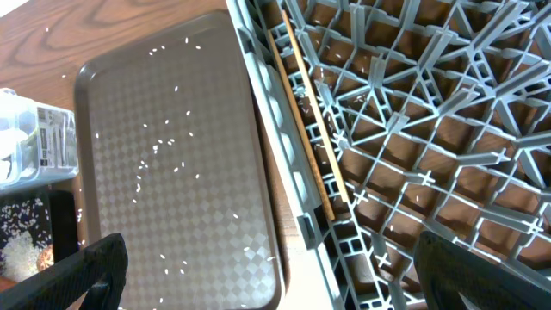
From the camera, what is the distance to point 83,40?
1.548ft

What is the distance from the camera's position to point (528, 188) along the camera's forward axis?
260 mm

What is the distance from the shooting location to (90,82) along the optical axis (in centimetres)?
45.5

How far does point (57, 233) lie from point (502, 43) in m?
0.623

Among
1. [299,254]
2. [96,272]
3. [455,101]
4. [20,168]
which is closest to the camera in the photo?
[96,272]

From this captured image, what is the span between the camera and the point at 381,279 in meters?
0.293

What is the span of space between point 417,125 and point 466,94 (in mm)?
75

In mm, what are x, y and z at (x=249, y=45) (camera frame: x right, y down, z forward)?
(-24, -108, 278)

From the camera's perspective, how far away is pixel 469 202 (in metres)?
0.273

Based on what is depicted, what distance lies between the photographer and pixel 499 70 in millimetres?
277

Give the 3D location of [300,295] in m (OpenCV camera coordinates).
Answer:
(0.033, 0.171, 0.335)

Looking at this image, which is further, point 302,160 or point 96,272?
point 302,160

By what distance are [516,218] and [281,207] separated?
23.3 cm

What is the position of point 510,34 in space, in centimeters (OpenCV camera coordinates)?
(23.4, -11.8, 27.4)

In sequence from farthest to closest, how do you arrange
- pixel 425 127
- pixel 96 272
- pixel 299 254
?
pixel 299 254, pixel 425 127, pixel 96 272

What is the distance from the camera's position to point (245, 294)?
353 mm

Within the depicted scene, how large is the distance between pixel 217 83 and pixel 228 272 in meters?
0.253

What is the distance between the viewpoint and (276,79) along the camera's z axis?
0.315 m

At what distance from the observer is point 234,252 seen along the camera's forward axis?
14.21 inches

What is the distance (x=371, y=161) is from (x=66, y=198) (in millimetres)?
465

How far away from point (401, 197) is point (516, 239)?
110 mm

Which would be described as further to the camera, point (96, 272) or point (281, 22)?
point (281, 22)

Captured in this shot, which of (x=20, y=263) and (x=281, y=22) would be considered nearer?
(x=281, y=22)
